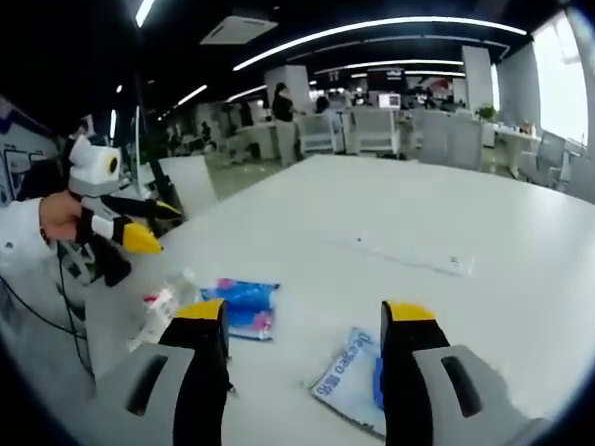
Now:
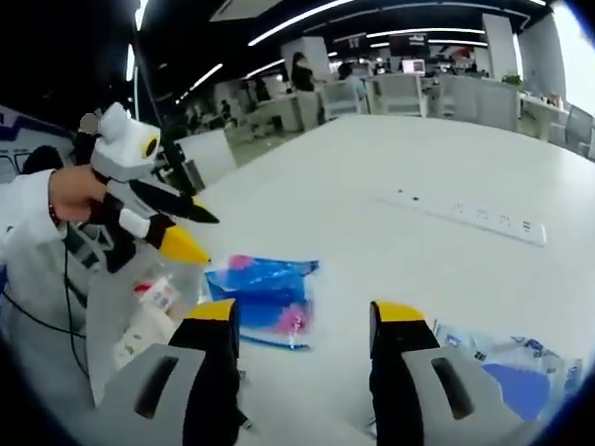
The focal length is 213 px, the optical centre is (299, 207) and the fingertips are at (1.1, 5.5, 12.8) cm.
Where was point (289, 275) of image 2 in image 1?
[260, 292]
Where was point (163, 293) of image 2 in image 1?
[167, 303]
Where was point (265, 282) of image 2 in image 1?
[243, 298]
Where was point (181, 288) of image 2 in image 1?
[181, 299]
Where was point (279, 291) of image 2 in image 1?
[253, 303]
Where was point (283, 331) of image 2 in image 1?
[256, 329]
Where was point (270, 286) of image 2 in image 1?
[247, 300]
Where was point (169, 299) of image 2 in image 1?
[171, 307]
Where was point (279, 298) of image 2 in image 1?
[252, 307]
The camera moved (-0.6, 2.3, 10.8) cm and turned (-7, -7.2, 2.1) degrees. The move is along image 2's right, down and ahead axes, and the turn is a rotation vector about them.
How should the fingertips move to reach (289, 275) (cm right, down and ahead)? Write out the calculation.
Match in image 1: (260, 292)
Lens distortion: too large to triangulate
Depth by eye ≈ 22.8 cm
Right of the camera ≈ -1.1 cm
Down from the camera ≈ 7.6 cm
From the fingertips = (right, down, depth) − fingertips = (-1.1, 7.6, 22.8) − (1.1, 5.5, 12.8) = (-2.2, 2.1, 10.0) cm
If I closed now, would that point be between the fingertips? no
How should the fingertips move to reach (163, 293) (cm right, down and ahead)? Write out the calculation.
Match in image 1: (167, 303)
Lens distortion: too large to triangulate
Depth by eye ≈ 21.2 cm
Right of the camera ≈ -17.2 cm
Down from the camera ≈ 10.9 cm
From the fingertips = (right, down, depth) − fingertips = (-17.2, 10.9, 21.2) − (1.1, 5.5, 12.8) = (-18.3, 5.4, 8.4) cm
If I closed now, would that point be between the fingertips? no
